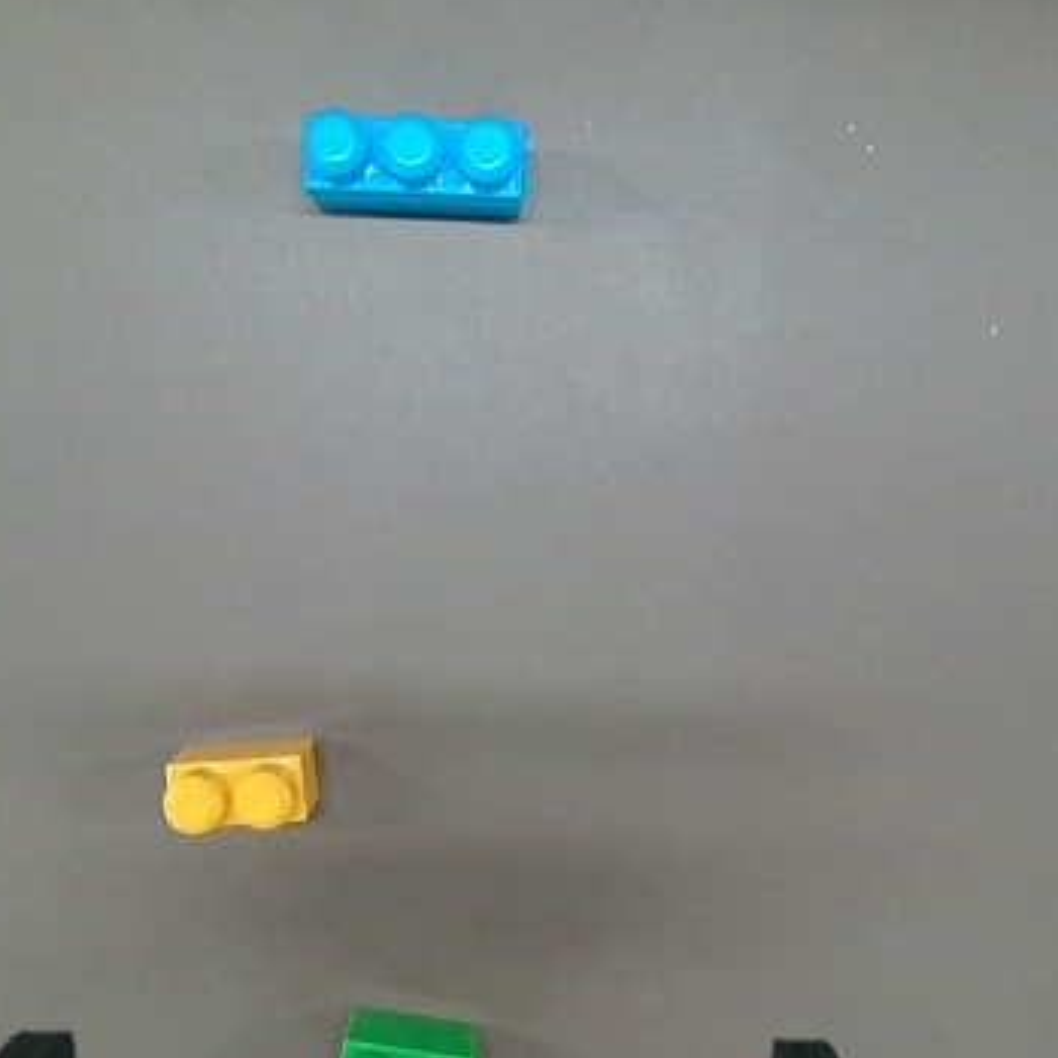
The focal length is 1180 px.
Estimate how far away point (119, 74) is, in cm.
52.5
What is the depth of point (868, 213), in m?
0.539
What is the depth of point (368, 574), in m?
0.558
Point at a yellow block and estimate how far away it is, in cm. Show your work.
Pixel: (222, 786)
Endpoints: (166, 790), (318, 781)
Size in pixels = √((318 - 166)² + (790 - 781)²) = 152 px
Physical size ≈ 6.7 cm
Distance from the camera = focal length · physical size / size in pixels = 1180 · 6.7 / 152 = 52.0 cm
